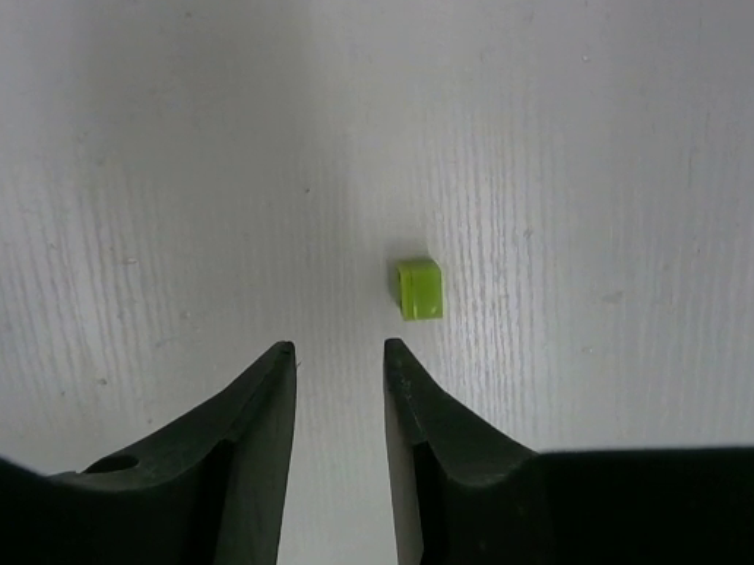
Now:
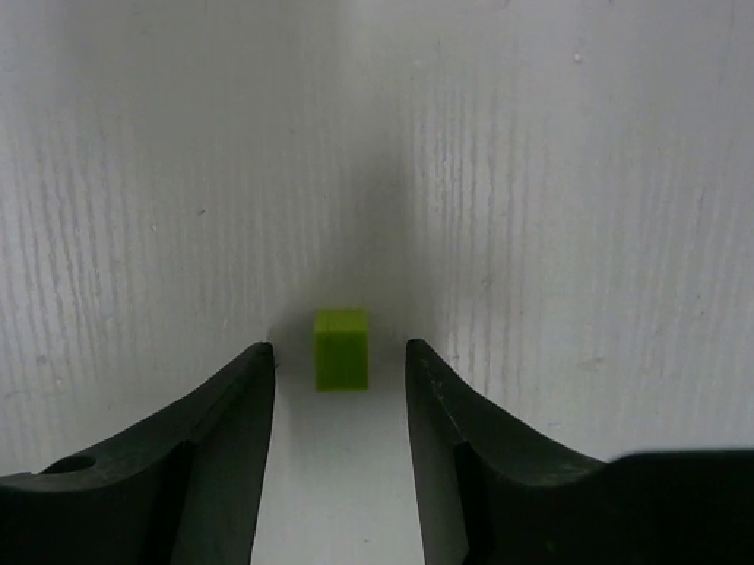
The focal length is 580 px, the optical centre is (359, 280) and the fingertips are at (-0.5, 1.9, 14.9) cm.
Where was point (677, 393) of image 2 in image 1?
[685, 318]
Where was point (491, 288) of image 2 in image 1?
[531, 238]
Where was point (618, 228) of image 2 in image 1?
[627, 185]
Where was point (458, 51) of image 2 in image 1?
[496, 60]
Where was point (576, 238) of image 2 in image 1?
[595, 196]
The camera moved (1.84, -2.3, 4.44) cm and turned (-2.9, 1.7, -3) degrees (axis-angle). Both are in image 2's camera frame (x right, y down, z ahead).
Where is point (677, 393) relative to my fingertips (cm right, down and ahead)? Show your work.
Match in image 1: (685, 318)
Lens distortion: small
Without the rotation = (685, 318) rotated by (2.9, -1.7, 3) degrees = (660, 304)
Disparity in y = 304 − 393 = -89 px
Pixels from centre = 304 − 280 = 24 px
Depth = (focal length × move down − pixels from centre × move ahead) ÷ disparity = (580 × (-2.3) − 24 × 4.44) ÷ (-89) = (-1334 − 106.56) ÷ (-89) = -1440.56 ÷ (-89) = 16.2 cm
Right of the camera = (x − centre x) × depth ÷ focal length = (677 − 359) × 16.2 ÷ 580 = 8.9 cm
Down from the camera = (y − centre y) × depth ÷ focal length = (393 − 280) × 16.2 ÷ 580 = 3.2 cm
From the fingertips = (right, down, depth) − fingertips = (8.9, 3.2, 16.2) − (-0.5, 1.9, 14.9) = (9.4, 1.3, 1.3) cm
Between the fingers? no
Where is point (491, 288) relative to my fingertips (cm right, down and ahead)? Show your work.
Match in image 1: (531, 238)
Lens distortion: small
Without the rotation = (531, 238) rotated by (2.9, -1.7, 3) degrees = (516, 217)
Disparity in y = 217 − 288 = -71 px
Pixels from centre = 217 − 280 = -63 px
Depth = (focal length × move down − pixels from centre × move ahead) ÷ disparity = (580 × (-2.3) − (-63) × 4.44) ÷ (-71) = (-1334 − (-279.72)) ÷ (-71) = -1054.28 ÷ (-71) = 14.8 cm
Right of the camera = (x − centre x) × depth ÷ focal length = (491 − 359) × 14.8 ÷ 580 = 3.4 cm
Down from the camera = (y − centre y) × depth ÷ focal length = (288 − 280) × 14.8 ÷ 580 = 0.2 cm
From the fingertips = (right, down, depth) − fingertips = (3.4, 0.2, 14.8) − (-0.5, 1.9, 14.9) = (3.9, -1.7, -0.1) cm
Between the fingers? maybe
